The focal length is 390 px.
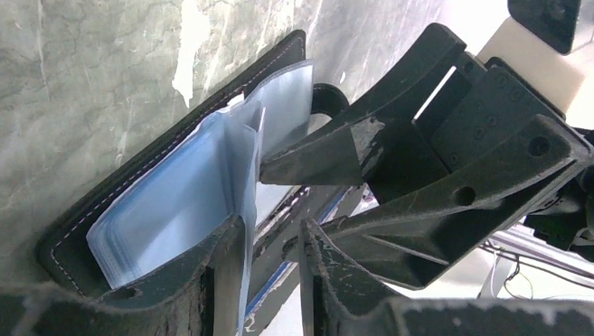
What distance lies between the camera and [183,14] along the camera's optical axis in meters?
0.130

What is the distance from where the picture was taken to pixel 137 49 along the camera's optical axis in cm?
11.8

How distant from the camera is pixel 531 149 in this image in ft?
0.508

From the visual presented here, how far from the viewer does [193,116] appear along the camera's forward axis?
0.150 metres

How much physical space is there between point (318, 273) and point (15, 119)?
81 mm

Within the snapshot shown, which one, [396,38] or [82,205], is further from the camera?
[396,38]

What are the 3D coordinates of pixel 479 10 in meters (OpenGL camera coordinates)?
(0.304, 0.263, -0.658)

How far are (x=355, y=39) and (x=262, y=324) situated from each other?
0.233 metres

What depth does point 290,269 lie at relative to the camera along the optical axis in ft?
1.067

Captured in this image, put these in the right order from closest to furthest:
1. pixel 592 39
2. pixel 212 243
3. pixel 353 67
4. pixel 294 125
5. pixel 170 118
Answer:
pixel 212 243 → pixel 170 118 → pixel 592 39 → pixel 294 125 → pixel 353 67

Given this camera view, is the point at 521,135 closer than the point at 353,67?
Yes

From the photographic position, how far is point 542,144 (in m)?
0.154

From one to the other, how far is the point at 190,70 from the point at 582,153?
0.490ft

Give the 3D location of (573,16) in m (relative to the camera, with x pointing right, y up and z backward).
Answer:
(0.109, 0.060, -0.156)

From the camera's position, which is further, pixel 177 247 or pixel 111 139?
pixel 177 247

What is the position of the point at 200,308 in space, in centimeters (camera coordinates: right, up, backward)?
(-1.9, -2.7, -7.4)

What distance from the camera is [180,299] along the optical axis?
7.0 cm

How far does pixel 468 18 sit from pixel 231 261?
699mm

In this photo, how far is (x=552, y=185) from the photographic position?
15.9 cm

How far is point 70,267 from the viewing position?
0.375 feet

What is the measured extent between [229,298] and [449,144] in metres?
0.143

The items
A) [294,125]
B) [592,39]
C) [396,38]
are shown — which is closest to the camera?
[592,39]

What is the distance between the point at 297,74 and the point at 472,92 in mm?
87
